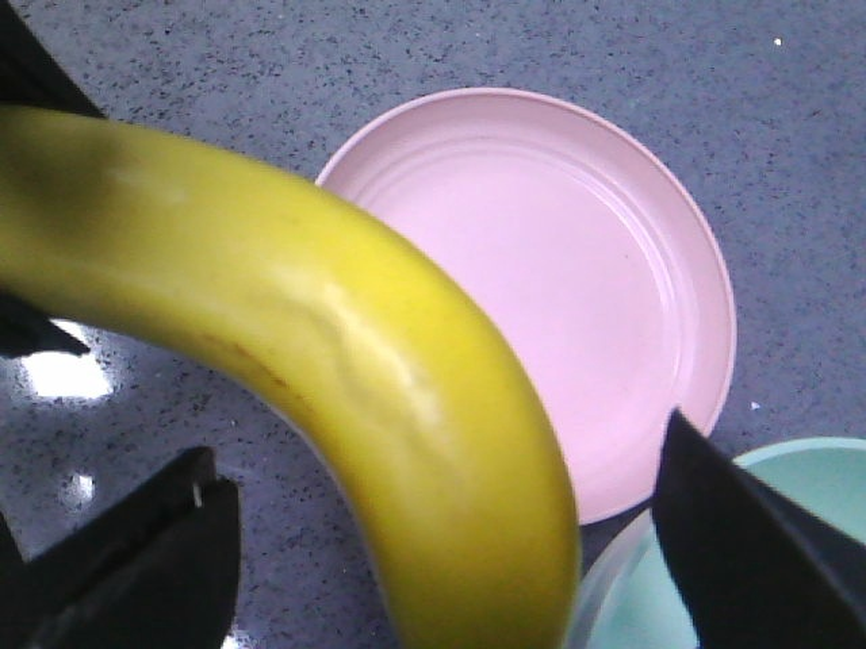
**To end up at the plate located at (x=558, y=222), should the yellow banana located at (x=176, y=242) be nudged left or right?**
right

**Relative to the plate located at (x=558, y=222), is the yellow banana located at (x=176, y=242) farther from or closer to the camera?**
closer

